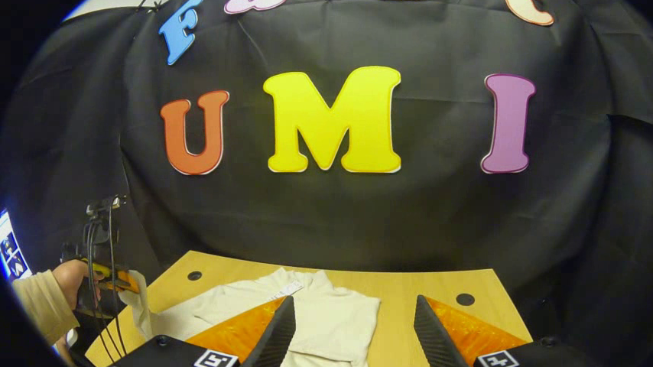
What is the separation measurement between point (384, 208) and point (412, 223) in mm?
102

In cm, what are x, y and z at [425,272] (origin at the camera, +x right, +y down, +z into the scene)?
(32.3, 33.3, 70.8)

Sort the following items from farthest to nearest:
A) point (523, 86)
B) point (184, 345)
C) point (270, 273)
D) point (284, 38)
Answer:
1. point (270, 273)
2. point (284, 38)
3. point (523, 86)
4. point (184, 345)

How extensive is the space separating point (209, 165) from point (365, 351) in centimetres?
76.5

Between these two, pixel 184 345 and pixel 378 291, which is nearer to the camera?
pixel 184 345

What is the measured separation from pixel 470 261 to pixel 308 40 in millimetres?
943

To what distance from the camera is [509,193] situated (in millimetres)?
576

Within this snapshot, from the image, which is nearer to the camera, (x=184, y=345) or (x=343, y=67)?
(x=184, y=345)

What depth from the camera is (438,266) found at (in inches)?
27.46

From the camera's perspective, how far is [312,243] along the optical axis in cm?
75.3

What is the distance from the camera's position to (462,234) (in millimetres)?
649

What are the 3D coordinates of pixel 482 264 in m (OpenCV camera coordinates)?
(0.522, 0.305, 0.660)

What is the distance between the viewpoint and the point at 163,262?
957mm

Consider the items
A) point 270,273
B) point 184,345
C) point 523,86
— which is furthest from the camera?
point 270,273

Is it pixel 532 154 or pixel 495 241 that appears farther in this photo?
pixel 495 241

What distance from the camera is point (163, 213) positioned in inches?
34.34

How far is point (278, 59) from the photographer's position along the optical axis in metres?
0.636

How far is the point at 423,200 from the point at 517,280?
55.5 centimetres

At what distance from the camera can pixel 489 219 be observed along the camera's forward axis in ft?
2.014

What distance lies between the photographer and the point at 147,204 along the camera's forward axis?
2.888 ft

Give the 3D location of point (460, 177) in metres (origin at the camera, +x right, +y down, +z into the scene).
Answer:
(0.368, -0.023, 0.600)

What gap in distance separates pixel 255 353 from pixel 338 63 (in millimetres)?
710

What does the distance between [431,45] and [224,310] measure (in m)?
1.020
